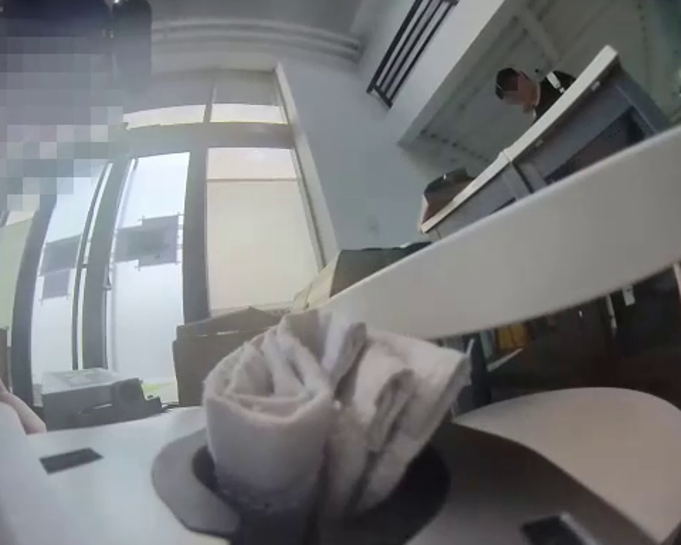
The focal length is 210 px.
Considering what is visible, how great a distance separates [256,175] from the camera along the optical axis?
1897 mm

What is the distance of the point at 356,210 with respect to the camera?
173.5cm

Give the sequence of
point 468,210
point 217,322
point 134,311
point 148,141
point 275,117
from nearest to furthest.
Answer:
1. point 217,322
2. point 468,210
3. point 134,311
4. point 148,141
5. point 275,117

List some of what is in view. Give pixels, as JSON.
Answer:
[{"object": "folded wad", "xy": [319, 408]}]

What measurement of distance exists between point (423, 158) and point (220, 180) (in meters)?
2.355

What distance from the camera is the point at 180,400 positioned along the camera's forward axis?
0.319 meters

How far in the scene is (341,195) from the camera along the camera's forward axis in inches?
68.41

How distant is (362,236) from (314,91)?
85.00 inches

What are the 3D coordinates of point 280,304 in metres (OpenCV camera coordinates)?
(-0.439, 0.234, 1.513)

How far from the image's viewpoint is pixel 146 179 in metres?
1.405

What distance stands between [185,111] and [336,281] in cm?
292.2

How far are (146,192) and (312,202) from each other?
1510 millimetres

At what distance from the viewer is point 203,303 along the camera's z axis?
1.282 metres

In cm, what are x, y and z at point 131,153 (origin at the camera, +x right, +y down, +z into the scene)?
(-201.0, -125.8, 138.8)

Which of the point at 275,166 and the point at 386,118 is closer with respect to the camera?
the point at 275,166

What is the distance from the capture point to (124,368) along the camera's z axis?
883mm

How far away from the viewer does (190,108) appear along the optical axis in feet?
6.143

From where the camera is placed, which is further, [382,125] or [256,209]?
[382,125]
